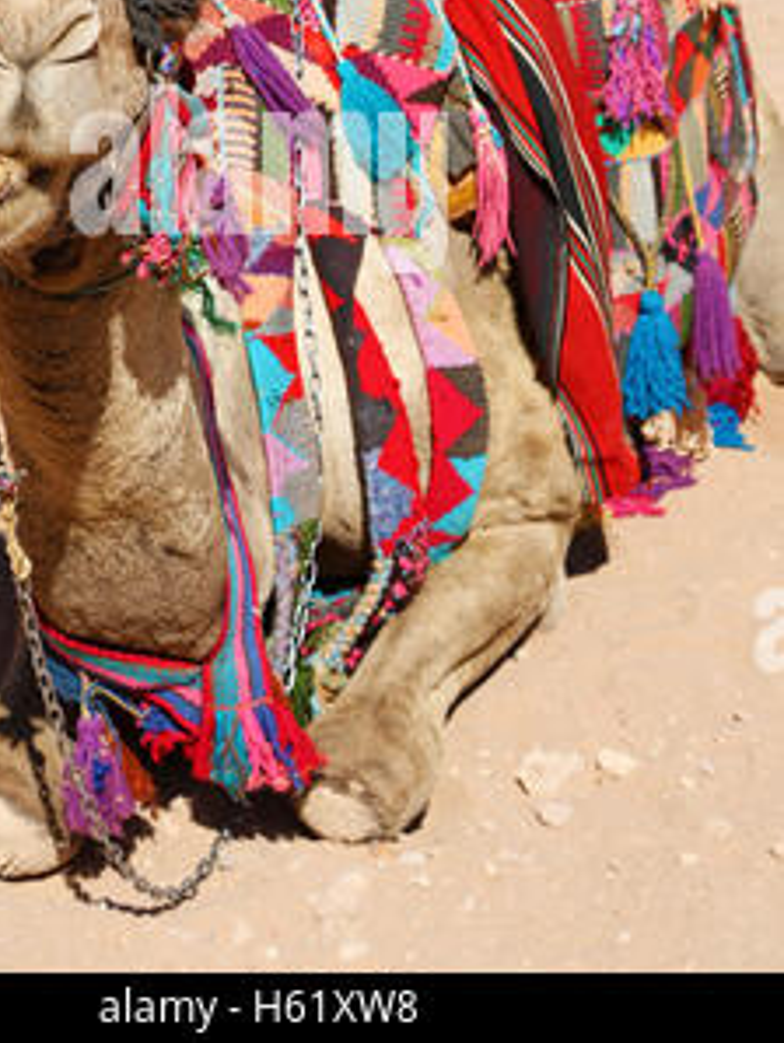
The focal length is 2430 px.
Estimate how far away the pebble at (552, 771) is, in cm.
479.3
